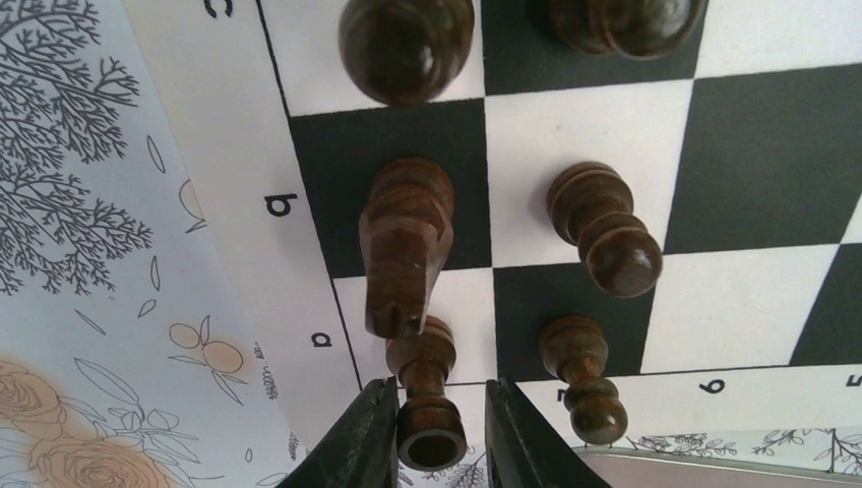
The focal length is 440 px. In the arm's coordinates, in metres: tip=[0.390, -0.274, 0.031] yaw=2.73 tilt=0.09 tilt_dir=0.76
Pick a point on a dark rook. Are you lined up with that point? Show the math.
Dark rook: pixel (427, 390)
Where the gripper would land: (441, 402)
Gap right in the image ≈ -0.003 m
Gap up in the image ≈ 0.003 m
Image right, in the arm's axes = (cos(yaw), sin(yaw)) = (cos(2.73), sin(2.73)) = (-0.916, 0.400)
Image up, in the arm's axes = (-sin(yaw), cos(yaw)) = (-0.400, -0.916)
Move = gap right × image right + gap up × image up = -0.003 × (-0.916, 0.400) + 0.003 × (-0.400, -0.916) = (0.002, -0.004) m
New position = tip + move = (0.390, -0.274) + (0.002, -0.004) = (0.392, -0.278) m
Length of the move = √(0.002² + (-0.004)²) = 0.004 m
Lined up (within 0.02 m)? 0.004 < 0.02, so yes
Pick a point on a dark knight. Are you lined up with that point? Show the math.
Dark knight: pixel (405, 255)
Where the gripper would land: (441, 402)
Gap right in the image ≈ -0.003 m
Gap up in the image ≈ 0.047 m
Image right, in the arm's axes = (cos(yaw), sin(yaw)) = (cos(2.73), sin(2.73)) = (-0.916, 0.400)
Image up, in the arm's axes = (-sin(yaw), cos(yaw)) = (-0.400, -0.916)
Move = gap right × image right + gap up × image up = -0.003 × (-0.916, 0.400) + 0.047 × (-0.400, -0.916) = (-0.016, -0.044) m
New position = tip + move = (0.390, -0.274) + (-0.016, -0.044) = (0.374, -0.318) m
Length of the move = √((-0.016)² + (-0.044)²) = 0.047 m
Lined up (within 0.02 m)? 0.047 ≥ 0.02, so no
